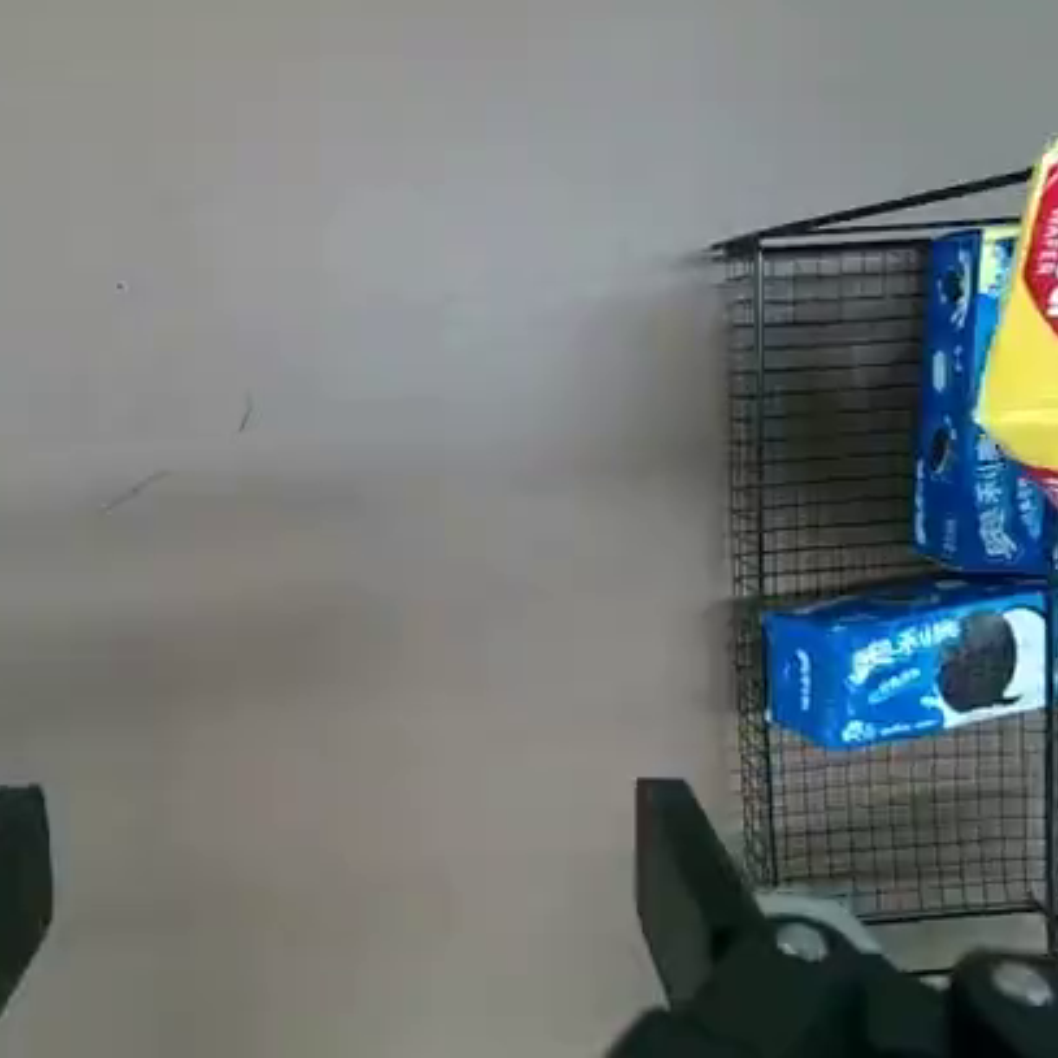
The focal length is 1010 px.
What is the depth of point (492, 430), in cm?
56.0
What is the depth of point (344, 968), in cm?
58.5
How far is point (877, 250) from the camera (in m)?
0.554
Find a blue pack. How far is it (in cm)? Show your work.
Location: (918, 656)
Edge pixels: (924, 578), (951, 726)
Span in the image = √((951 - 924)² + (726 - 578)²) = 150 px
Actual span ≈ 7.3 cm
Depth = focal length · actual span / span in the image = 1010 · 7.3 / 150 = 49.2 cm
